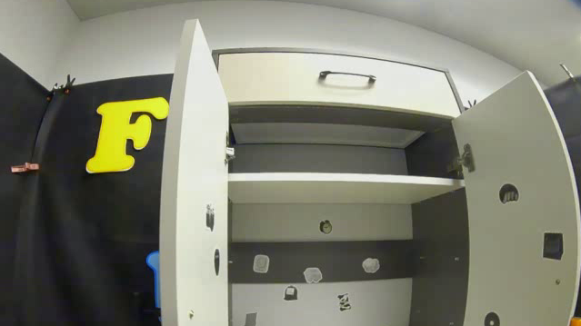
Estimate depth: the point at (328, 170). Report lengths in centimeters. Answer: Roughly 76.1 centimeters
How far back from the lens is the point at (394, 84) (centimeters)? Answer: Roughly 56.7 centimeters
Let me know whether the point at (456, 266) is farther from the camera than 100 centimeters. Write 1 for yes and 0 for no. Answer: 0
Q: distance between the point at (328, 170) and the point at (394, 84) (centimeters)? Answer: Roughly 31.1 centimeters
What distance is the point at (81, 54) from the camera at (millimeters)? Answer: Roughly 1017 millimeters
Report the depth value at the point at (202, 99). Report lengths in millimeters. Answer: Roughly 322 millimeters
